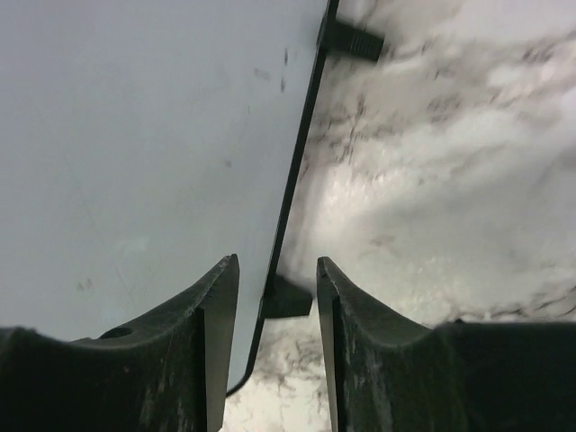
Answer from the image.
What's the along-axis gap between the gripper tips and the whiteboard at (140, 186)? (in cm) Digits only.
2

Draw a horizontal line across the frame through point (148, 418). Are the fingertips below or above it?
above

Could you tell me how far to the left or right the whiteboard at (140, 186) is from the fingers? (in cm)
5 left

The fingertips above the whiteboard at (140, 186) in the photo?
no

